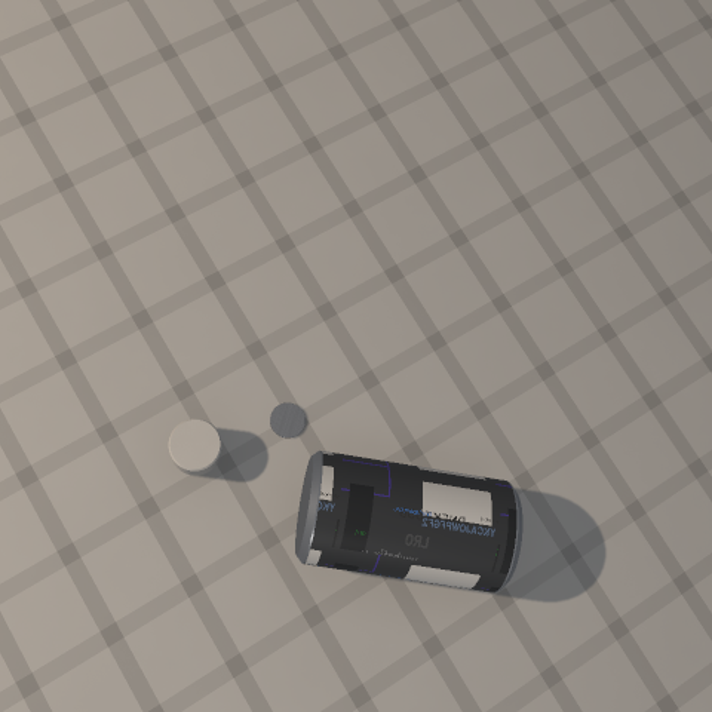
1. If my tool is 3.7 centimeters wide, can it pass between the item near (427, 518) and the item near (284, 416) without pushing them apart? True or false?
False
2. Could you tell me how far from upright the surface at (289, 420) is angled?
Approx. 90°
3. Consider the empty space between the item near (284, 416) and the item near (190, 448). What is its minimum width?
Approx. 3.4 centimeters
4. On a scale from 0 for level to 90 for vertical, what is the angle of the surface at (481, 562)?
Approx. 34°
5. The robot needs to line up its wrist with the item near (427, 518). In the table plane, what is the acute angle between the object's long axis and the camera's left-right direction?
Approx. 8°
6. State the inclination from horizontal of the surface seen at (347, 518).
Approx. 11°
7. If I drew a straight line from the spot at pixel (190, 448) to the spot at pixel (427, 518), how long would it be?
Approx. 14.4 centimeters
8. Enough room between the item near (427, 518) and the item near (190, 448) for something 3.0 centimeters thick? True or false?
True
